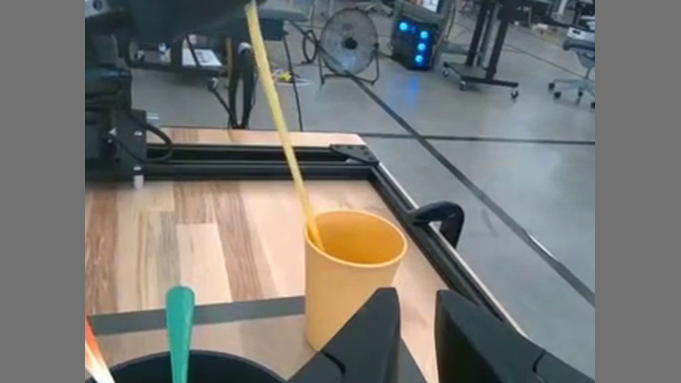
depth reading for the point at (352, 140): 81.7 centimetres
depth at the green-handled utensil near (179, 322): 30.0 centimetres
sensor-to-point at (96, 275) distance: 45.9 centimetres
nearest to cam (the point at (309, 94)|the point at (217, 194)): The point at (217, 194)
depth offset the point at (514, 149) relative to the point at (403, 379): 309.5 centimetres
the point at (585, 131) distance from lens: 421.4 centimetres
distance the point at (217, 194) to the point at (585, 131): 427.9 centimetres
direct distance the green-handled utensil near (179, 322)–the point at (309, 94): 364.7 centimetres
